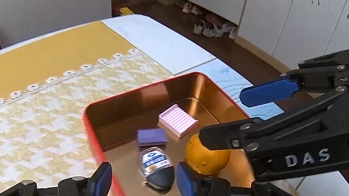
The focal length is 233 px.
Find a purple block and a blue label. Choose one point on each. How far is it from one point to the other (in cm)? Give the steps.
Purple block: at (152, 137), depth ≈ 29.3 cm
Blue label: at (156, 169), depth ≈ 25.9 cm
Difference in the image plane ≈ 3.3 cm
Depth difference = 29.3 − 25.9 = 3.4 cm
Straight-line distance = √(difference in the image plane² + depth difference²) = √(3.3² + 3.4²) = 4.7 cm
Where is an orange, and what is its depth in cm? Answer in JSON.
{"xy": [208, 158], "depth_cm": 24.2}
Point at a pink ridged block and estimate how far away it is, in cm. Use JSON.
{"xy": [178, 120], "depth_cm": 32.7}
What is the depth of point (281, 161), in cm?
9.1
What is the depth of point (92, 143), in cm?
24.4
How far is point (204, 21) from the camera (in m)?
2.235
